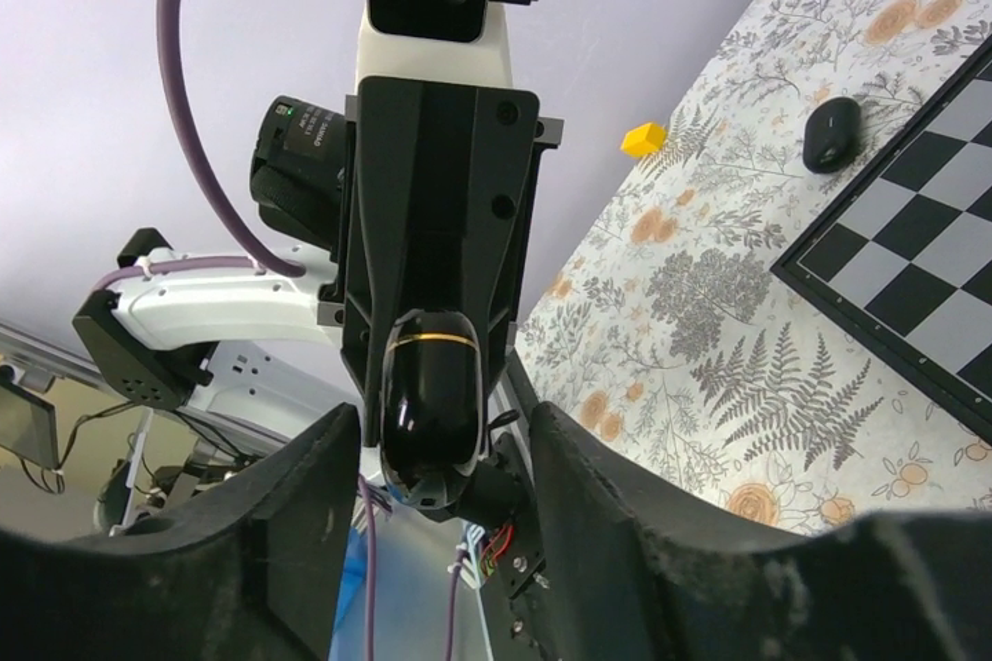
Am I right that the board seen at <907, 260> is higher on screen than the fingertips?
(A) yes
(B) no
A
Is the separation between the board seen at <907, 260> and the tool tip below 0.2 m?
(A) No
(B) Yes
A
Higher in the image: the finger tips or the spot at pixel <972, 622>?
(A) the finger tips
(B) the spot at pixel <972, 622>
A
